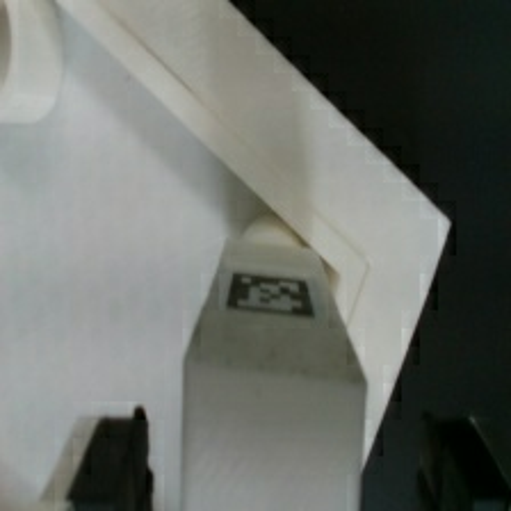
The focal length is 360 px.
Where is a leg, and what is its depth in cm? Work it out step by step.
Pixel: (274, 377)
Opposite edges: (188, 362), (357, 362)
Span in pixels = 357 - 188 = 169 px
True span ~ 3.0 cm
Depth = focal length * true span / span in pixels = 360 * 3.0 / 169 = 6.4 cm
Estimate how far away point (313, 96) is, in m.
0.12
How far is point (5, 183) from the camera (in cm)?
15.4
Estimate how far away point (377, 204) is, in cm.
12.3
